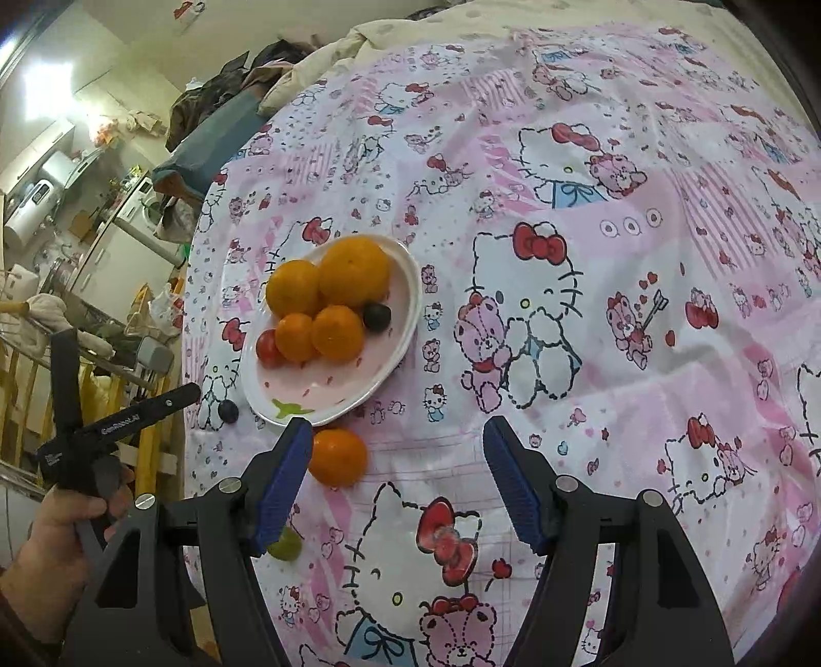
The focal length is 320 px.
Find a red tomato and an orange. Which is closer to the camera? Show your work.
Red tomato: pixel (269, 355), depth ≈ 28.4 cm
Orange: pixel (354, 269), depth ≈ 24.8 cm
Depths: 24.8 < 28.4
Closer: orange
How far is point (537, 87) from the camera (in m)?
0.272
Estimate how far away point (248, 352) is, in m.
0.302
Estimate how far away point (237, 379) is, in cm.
30.8
